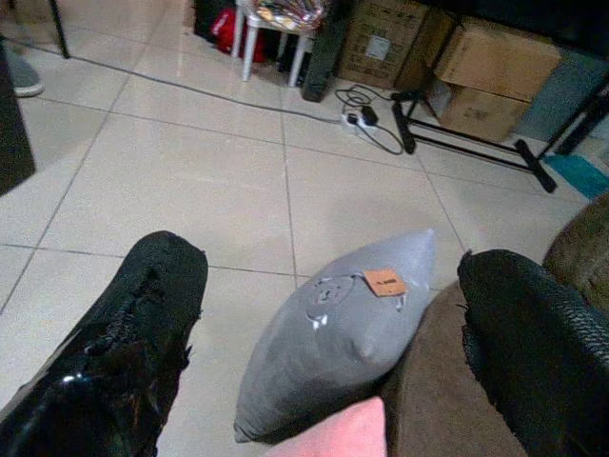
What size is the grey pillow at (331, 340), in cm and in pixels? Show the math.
Actual size: about 46.9 cm
Edges: (236, 440), (433, 236)
Size in pixels = sqrt((433 - 236)^2 + (440 - 236)^2) = 284 px
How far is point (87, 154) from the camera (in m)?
1.035
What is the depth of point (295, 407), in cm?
53.5
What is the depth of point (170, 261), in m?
0.086
